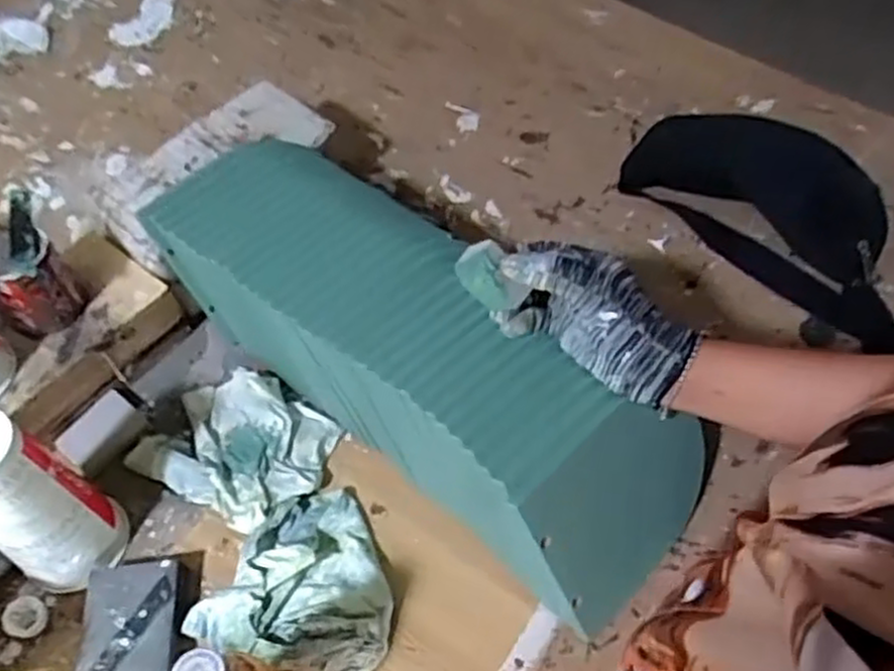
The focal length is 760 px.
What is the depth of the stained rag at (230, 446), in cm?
65.9
